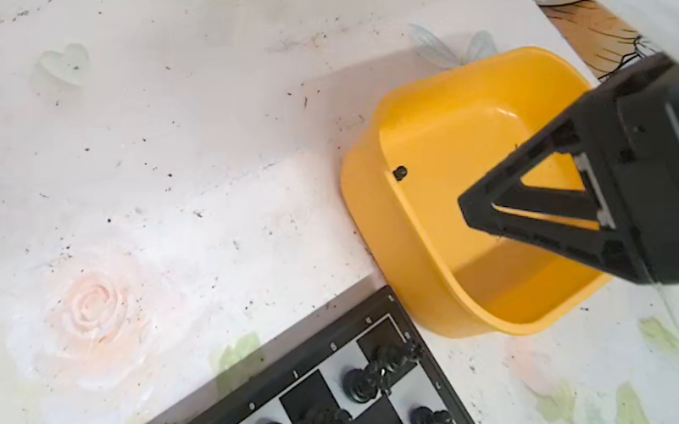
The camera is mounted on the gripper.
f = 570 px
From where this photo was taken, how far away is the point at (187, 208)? Estimated at 36.2 cm.
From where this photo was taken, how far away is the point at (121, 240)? Estimated at 33.1 cm.
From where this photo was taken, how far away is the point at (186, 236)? Estimated at 35.4 cm.
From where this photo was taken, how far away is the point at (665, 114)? Estimated at 20.0 cm.
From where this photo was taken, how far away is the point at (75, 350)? Estimated at 29.4 cm.
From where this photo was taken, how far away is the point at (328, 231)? Estimated at 41.2 cm.
